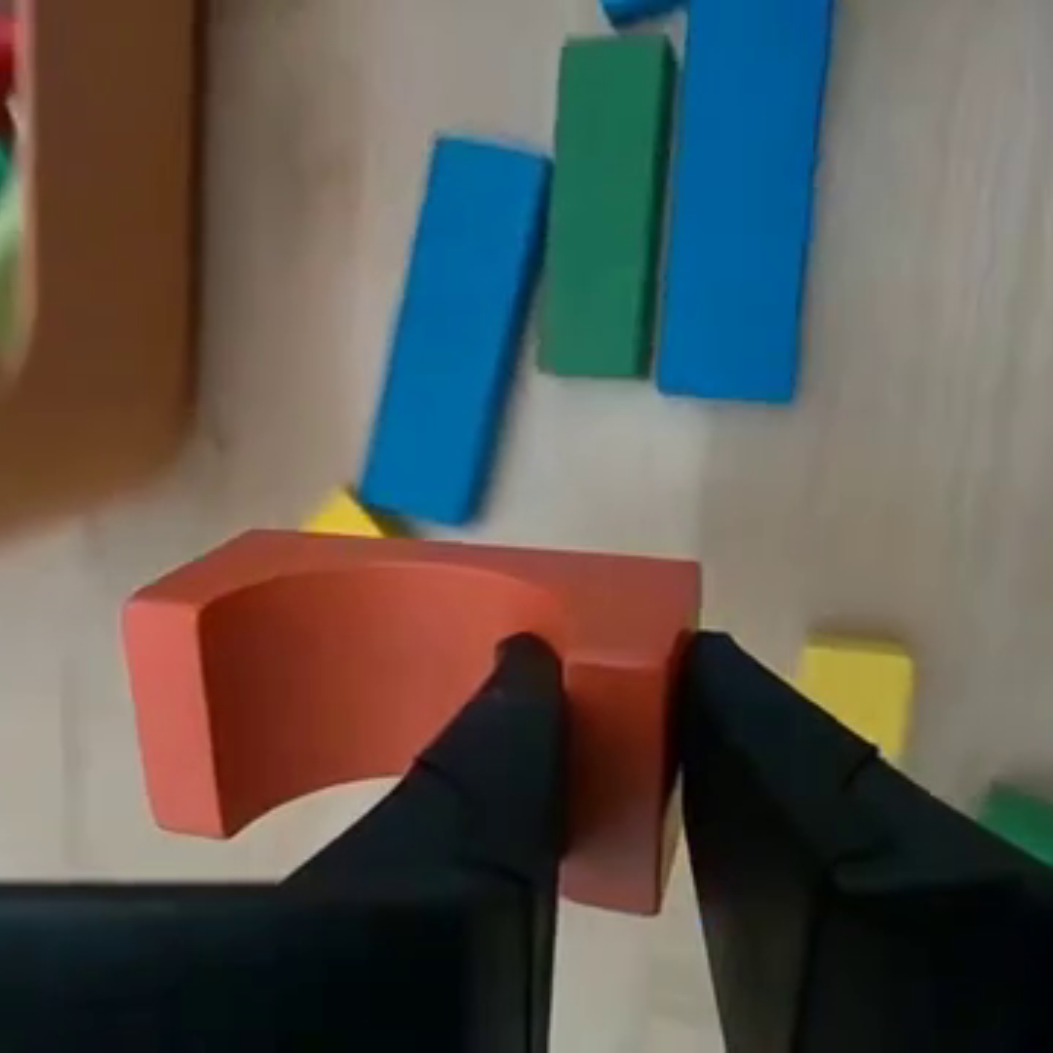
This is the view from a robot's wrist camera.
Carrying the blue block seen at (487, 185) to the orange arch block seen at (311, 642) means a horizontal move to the left in the frame.
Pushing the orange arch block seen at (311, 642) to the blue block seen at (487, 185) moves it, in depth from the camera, farther
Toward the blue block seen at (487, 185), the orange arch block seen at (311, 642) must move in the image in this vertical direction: up.
